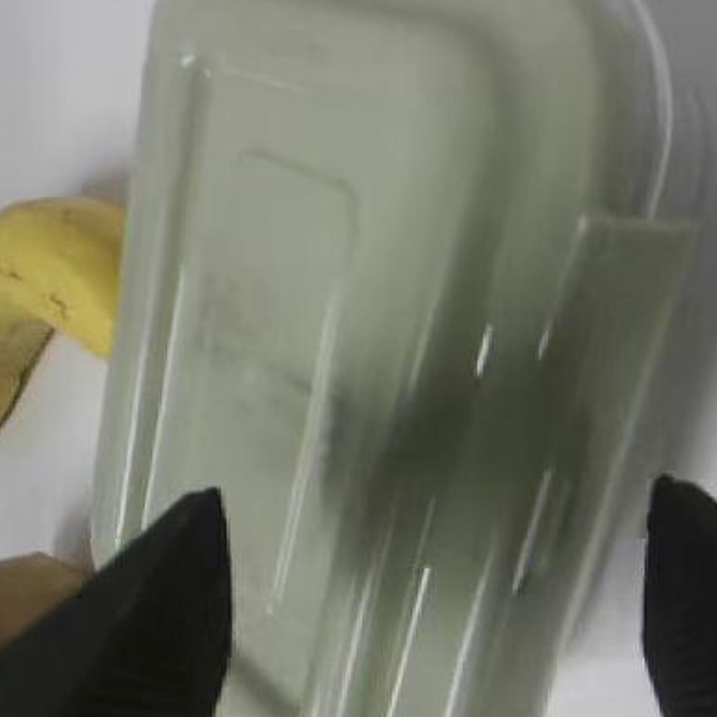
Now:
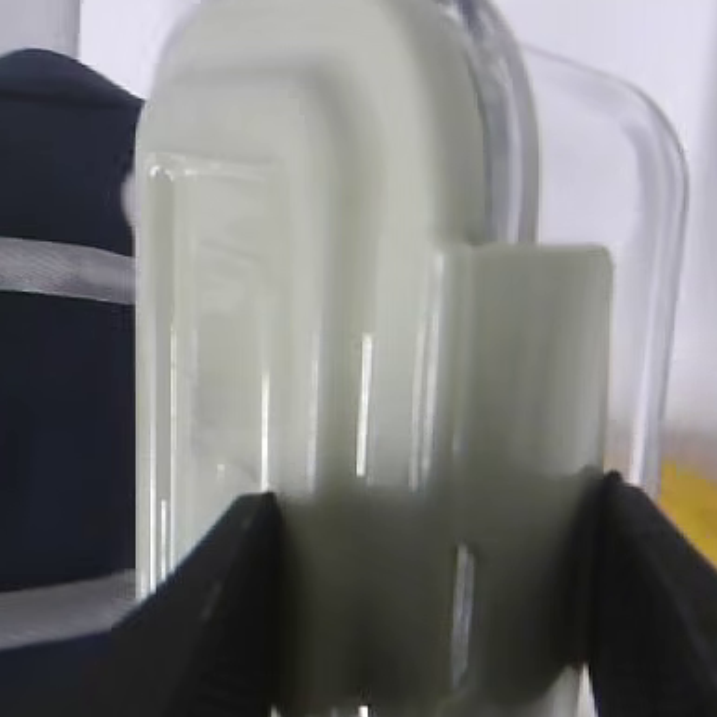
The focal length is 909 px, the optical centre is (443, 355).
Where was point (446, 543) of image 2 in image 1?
moved
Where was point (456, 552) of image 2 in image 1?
moved
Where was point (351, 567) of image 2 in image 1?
moved
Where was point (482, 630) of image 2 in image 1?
moved
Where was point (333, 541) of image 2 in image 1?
moved
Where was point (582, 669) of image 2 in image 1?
on the gripper
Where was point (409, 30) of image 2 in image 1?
moved
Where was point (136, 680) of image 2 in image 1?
on the gripper
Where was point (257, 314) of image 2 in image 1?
moved
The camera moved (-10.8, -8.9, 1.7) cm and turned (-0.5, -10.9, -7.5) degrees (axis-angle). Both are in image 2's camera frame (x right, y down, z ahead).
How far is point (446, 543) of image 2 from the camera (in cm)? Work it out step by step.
In image 1: it moved, so can't triangulate
Depth ≈ 9.5 cm
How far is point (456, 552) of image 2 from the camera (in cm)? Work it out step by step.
In image 1: it moved, so can't triangulate
Depth ≈ 9.5 cm
